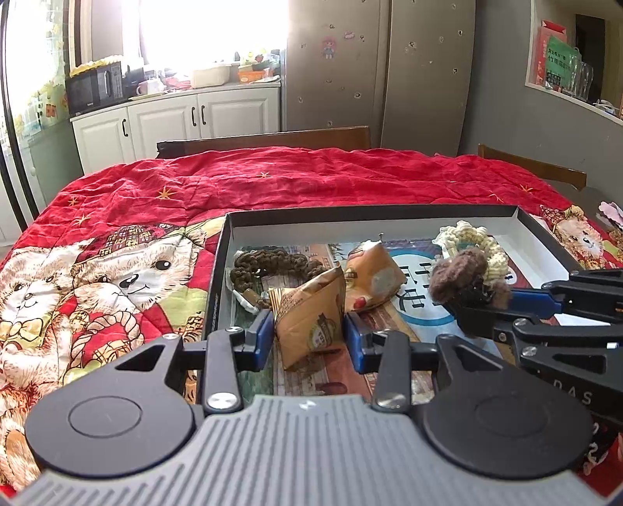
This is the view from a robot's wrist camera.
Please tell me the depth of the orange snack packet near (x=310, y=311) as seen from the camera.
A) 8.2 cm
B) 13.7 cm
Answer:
B) 13.7 cm
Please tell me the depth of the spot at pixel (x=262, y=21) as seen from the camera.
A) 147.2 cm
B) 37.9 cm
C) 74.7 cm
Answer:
A) 147.2 cm
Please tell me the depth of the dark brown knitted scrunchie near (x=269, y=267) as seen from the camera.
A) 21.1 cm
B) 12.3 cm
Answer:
A) 21.1 cm
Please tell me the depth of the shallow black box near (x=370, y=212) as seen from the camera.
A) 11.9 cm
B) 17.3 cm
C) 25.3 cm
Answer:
C) 25.3 cm
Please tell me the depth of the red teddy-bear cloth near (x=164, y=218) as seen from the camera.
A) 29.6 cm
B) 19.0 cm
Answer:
A) 29.6 cm
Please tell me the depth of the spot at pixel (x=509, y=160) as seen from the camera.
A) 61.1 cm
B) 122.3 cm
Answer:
A) 61.1 cm
